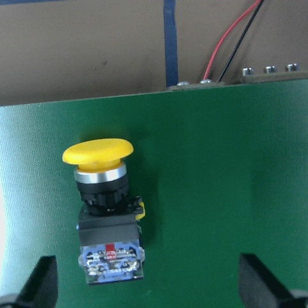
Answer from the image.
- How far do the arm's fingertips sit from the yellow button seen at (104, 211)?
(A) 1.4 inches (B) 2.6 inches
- A
